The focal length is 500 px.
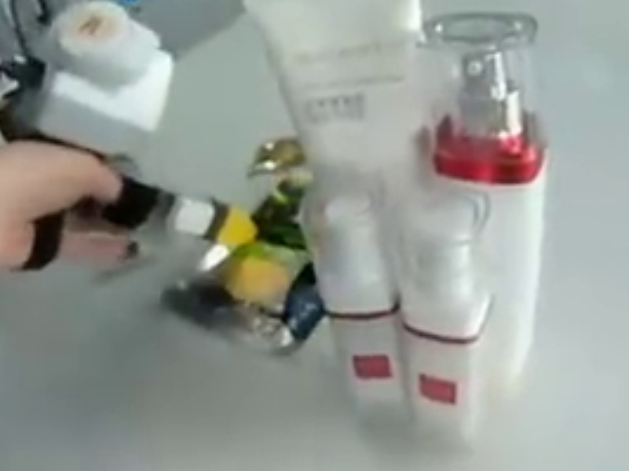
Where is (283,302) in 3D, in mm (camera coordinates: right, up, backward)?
(-18, -40, -299)

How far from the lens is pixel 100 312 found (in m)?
0.351

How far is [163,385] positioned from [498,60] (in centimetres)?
24.7

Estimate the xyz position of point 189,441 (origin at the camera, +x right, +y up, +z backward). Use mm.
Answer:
(-65, -108, -242)

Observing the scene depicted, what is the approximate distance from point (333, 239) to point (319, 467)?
118mm

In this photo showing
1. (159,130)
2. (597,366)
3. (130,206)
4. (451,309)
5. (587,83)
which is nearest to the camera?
(451,309)

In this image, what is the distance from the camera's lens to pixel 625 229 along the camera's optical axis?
29.0 cm

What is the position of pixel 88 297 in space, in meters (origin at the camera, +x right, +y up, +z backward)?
(-0.181, -0.047, -0.369)

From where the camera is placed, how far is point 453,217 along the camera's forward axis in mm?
146

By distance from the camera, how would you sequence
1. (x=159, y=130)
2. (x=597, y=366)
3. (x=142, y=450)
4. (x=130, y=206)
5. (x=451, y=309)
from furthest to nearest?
(x=159, y=130) → (x=130, y=206) → (x=142, y=450) → (x=597, y=366) → (x=451, y=309)

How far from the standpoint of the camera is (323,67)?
168 millimetres

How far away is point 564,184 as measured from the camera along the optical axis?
1.120 ft

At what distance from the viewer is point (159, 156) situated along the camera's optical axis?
0.555m

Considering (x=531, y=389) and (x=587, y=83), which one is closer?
(x=531, y=389)

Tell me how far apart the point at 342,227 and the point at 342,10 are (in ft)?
0.240

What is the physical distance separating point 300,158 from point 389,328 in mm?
300

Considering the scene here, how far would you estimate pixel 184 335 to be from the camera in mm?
308

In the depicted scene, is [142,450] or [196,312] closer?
[142,450]

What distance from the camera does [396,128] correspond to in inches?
6.84

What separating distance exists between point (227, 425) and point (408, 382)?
0.110 metres

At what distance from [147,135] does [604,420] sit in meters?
0.271

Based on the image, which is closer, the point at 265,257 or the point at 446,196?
the point at 446,196

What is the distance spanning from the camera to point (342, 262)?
0.165 metres
